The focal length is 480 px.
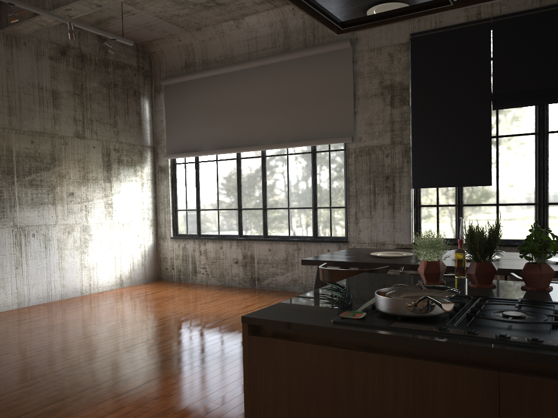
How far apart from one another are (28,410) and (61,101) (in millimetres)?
6511

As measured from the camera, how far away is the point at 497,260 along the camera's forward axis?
5.36 metres

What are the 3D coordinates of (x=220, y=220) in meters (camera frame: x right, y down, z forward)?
(-1.23, -0.08, 10.21)

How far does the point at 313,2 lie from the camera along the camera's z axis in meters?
2.04

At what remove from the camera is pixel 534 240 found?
86.2 inches

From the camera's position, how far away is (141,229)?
418 inches

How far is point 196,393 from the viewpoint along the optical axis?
433cm

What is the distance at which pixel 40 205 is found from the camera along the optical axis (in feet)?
28.2

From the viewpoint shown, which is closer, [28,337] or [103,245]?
[28,337]

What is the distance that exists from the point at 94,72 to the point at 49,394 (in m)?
7.08

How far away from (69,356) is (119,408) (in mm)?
1784

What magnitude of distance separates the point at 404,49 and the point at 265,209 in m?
3.86

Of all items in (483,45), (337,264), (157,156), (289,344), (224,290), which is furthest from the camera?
(157,156)

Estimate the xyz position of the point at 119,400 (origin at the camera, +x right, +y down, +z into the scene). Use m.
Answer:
(-1.39, 1.54, 4.20)

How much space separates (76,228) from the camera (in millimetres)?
9211

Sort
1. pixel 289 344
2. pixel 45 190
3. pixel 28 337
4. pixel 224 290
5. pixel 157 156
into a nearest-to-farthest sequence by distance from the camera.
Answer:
pixel 289 344, pixel 28 337, pixel 45 190, pixel 224 290, pixel 157 156

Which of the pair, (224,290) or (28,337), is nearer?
(28,337)

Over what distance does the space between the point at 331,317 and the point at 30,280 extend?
319 inches

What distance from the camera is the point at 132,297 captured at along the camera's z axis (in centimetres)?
898

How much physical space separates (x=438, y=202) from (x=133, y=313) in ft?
17.1

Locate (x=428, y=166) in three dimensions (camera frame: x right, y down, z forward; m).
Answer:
(2.43, -0.94, 7.84)

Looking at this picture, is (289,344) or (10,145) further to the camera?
(10,145)

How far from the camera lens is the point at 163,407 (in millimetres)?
4034
